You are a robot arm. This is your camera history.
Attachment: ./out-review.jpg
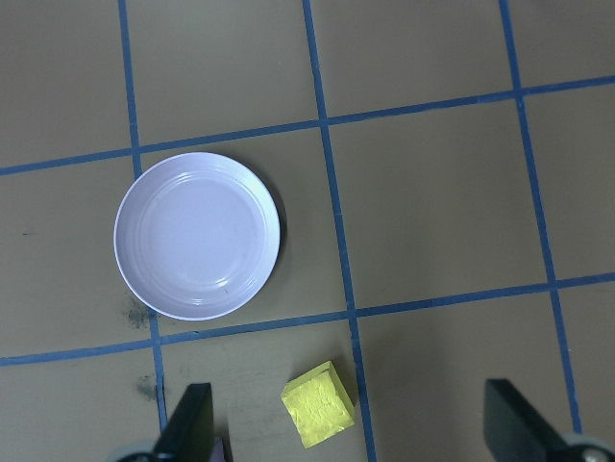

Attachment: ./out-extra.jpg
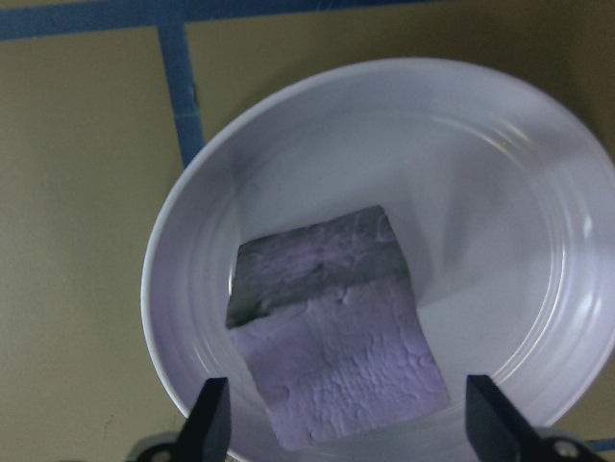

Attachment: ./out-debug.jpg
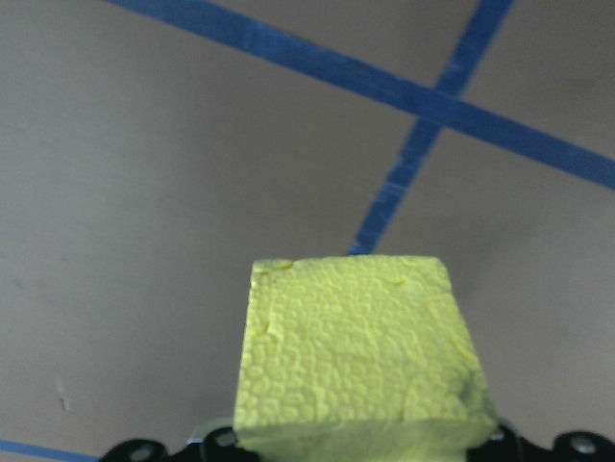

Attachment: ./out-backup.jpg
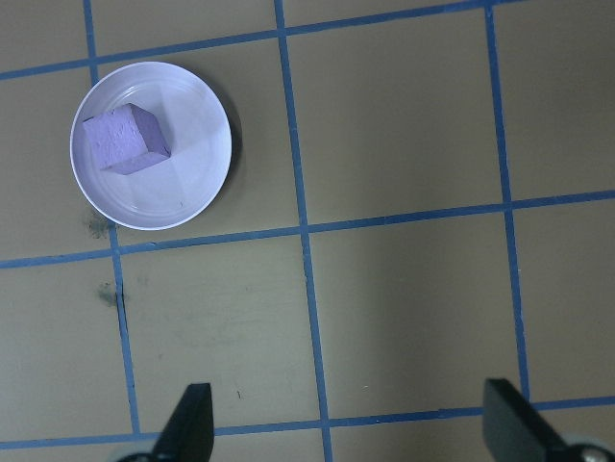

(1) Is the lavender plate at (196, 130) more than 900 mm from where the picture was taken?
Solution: no
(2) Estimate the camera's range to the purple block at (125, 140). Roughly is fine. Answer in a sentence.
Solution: The image puts the purple block at (125, 140) at a depth of 490 mm.
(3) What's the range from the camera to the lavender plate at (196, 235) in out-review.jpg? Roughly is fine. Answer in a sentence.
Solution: The range from the camera to the lavender plate at (196, 235) in out-review.jpg is 547 mm.
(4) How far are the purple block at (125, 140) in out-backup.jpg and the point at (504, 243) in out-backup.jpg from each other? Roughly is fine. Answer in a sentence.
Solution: The purple block at (125, 140) in out-backup.jpg and the point at (504, 243) in out-backup.jpg are 447 mm apart.
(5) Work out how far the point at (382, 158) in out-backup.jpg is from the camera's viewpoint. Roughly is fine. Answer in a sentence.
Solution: The estimated depth of the point at (382, 158) in out-backup.jpg from the camera is 531 mm.
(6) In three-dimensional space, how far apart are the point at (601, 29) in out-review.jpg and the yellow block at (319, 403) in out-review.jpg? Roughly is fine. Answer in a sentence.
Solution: The direct distance between the point at (601, 29) in out-review.jpg and the yellow block at (319, 403) in out-review.jpg works out to 567 mm.
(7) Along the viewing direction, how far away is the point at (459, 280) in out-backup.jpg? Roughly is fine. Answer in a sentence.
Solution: The distance between the lens and the point at (459, 280) in out-backup.jpg is 526 mm.
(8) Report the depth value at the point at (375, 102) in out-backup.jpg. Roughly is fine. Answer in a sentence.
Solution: Looking through the camera, the point at (375, 102) in out-backup.jpg is about 530 mm away.
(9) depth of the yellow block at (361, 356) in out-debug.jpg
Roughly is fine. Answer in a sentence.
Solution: The yellow block at (361, 356) in out-debug.jpg has a depth from the camera of 110 mm.
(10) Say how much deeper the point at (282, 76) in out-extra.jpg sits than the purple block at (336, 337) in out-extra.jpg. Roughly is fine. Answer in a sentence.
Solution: Seen from the camera, the point at (282, 76) in out-extra.jpg lies further off than the purple block at (336, 337) in out-extra.jpg by about 30 mm.
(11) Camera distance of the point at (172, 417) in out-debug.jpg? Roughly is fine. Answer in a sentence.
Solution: The point at (172, 417) in out-debug.jpg appears at a camera distance of 229 mm.
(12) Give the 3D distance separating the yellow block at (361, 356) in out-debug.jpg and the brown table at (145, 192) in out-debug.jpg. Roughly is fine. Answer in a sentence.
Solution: The yellow block at (361, 356) in out-debug.jpg and the brown table at (145, 192) in out-debug.jpg are 100 mm apart.
